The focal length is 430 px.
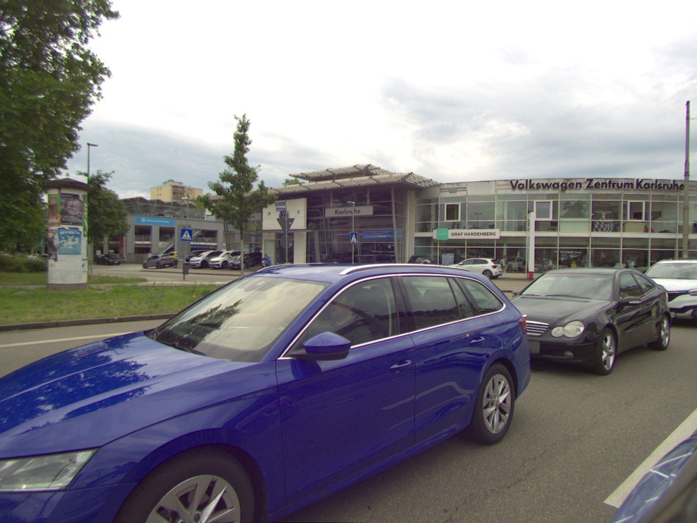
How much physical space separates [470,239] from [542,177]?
682 centimetres

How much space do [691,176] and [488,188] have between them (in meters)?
13.6

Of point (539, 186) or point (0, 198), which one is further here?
point (539, 186)

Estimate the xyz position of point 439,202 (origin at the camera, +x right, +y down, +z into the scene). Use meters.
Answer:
(7.35, -4.63, 35.90)

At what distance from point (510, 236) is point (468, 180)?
5276 mm

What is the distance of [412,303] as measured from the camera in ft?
13.7

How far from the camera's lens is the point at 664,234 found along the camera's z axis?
110ft

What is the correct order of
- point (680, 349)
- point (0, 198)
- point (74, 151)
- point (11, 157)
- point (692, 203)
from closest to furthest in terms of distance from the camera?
1. point (680, 349)
2. point (11, 157)
3. point (0, 198)
4. point (74, 151)
5. point (692, 203)

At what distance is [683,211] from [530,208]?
10120 mm

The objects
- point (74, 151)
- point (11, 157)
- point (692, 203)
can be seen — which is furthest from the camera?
point (692, 203)

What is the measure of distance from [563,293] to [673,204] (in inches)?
1412

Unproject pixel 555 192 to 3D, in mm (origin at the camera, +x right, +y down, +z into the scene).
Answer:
(15609, -4989, 33956)

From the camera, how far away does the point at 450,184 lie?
1402 inches

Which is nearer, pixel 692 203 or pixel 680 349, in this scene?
pixel 680 349

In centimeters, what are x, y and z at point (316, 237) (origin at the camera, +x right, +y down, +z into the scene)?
(-300, -221, 4075)

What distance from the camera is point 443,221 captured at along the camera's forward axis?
133 ft

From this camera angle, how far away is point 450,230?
3539 centimetres

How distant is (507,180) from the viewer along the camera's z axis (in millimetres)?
33979

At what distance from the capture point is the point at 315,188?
3761 centimetres

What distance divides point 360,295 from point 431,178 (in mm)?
32091

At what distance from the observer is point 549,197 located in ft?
110

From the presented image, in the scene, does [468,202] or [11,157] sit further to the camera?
[468,202]

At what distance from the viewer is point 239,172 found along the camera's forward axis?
53.8 ft
